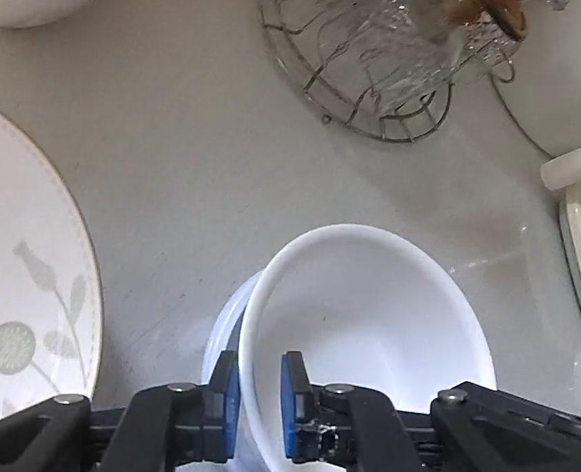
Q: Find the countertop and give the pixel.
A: x=183, y=171
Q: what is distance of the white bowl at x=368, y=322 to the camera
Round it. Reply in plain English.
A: Around 22 cm.
